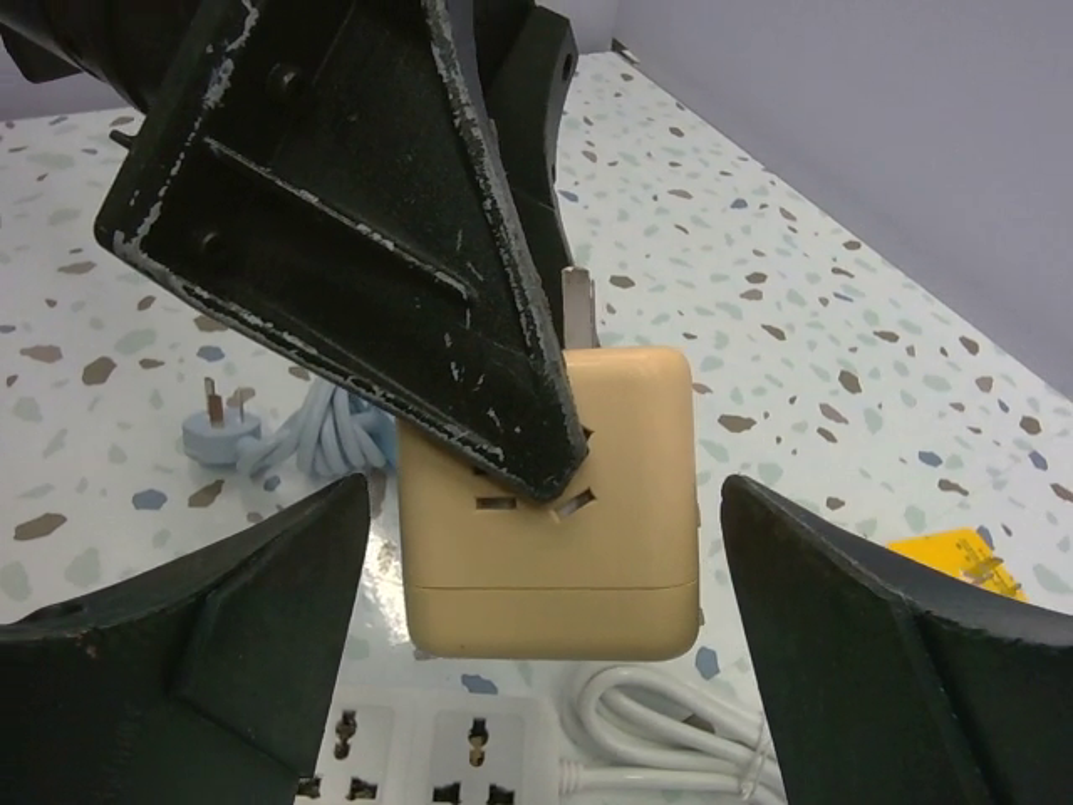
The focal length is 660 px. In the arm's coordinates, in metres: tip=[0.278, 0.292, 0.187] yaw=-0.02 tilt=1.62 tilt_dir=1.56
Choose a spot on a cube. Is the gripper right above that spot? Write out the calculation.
Cube: pixel (554, 537)
Where the gripper would land: (543, 491)
Offset right in the image ≈ 0.000 m
Offset up in the image ≈ -0.025 m
Image right, in the arm's axes = (cos(yaw), sin(yaw)) = (cos(-0.02), sin(-0.02)) = (1.000, -0.020)
Image up, in the arm's axes = (-sin(yaw), cos(yaw)) = (0.020, 1.000)
Move = offset right × image right + offset up × image up = 0.000 × (1.000, -0.020) + (-0.025) × (0.020, 1.000) = (-0.001, -0.025) m
New position = tip + move = (0.278, 0.292) + (-0.001, -0.025) = (0.277, 0.267) m
Length of the move = √((-0.001)² + (-0.025)²) = 0.025 m
Lined up (within 0.02 m)? 0.025 ≥ 0.02, so no
